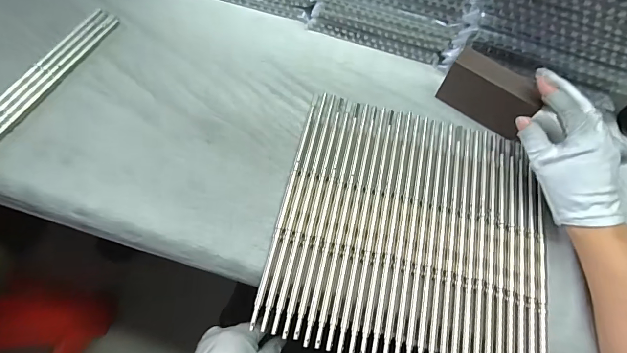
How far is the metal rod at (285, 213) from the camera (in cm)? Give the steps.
Endpoints: (318, 99), (254, 325)
True span ≈ 24.0 cm
Span in the image = √((318 - 254)² + (325 - 99)²) = 235 px
Focal length ≈ 380 px
Depth = focal length × true span / span in the image = 380 × 24.0 / 235 = 38.8 cm
